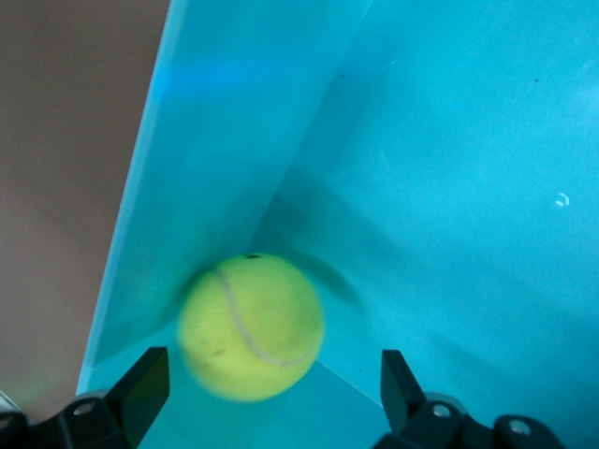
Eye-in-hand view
Checking: how far is point x=233, y=119 from the tennis ball at x=250, y=325 in cm? A rough figure will do. Answer in a sentence. Write "NOT_FOUND" for anything that's not in the picture. Taking depth into account, point x=233, y=119 and the tennis ball at x=250, y=325 are 8cm apart.
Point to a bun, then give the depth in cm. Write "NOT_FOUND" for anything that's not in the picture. NOT_FOUND
Guess how far point x=159, y=210 is from the lens. [cm] A rough figure will do. Answer in a sentence. Point x=159, y=210 sits 11cm from the camera.
